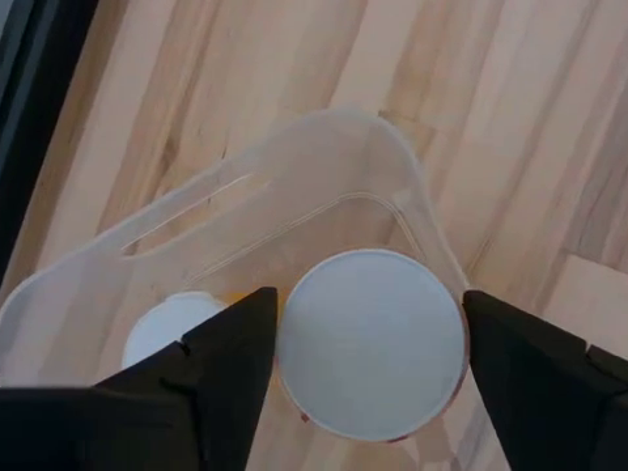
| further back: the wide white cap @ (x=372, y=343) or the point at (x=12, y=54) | the point at (x=12, y=54) |
